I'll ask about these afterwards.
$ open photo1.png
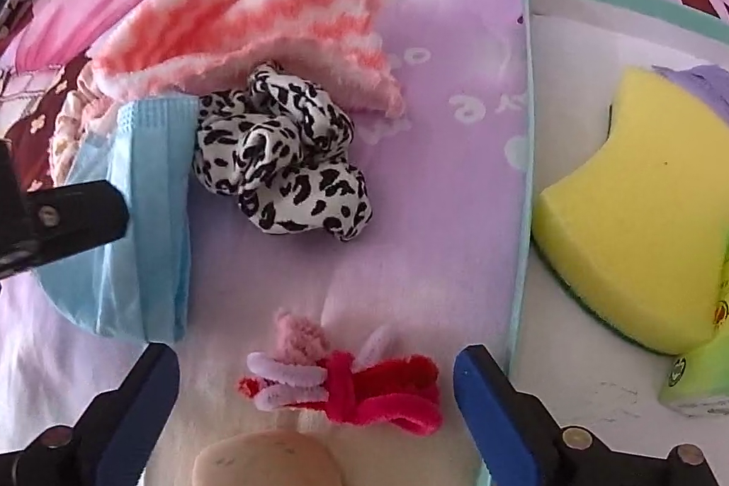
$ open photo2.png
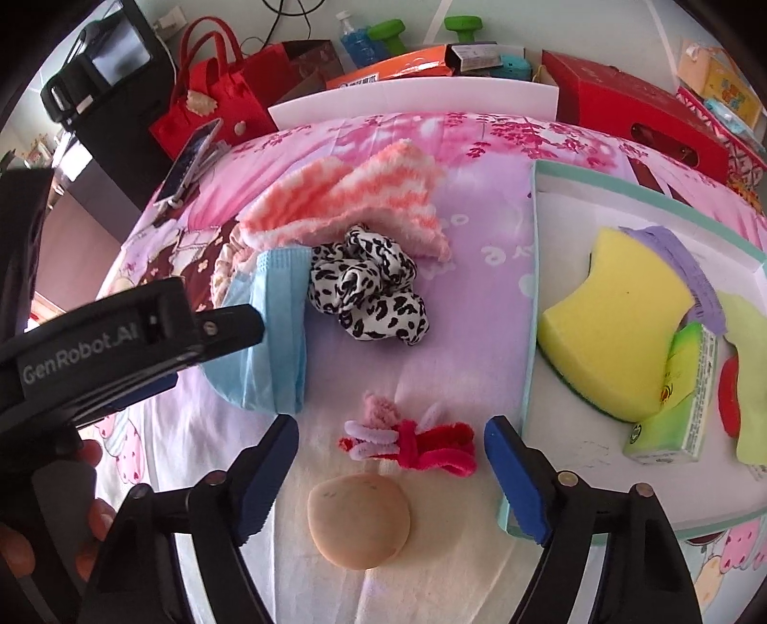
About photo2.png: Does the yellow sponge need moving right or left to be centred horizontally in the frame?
Left
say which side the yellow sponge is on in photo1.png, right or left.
Right
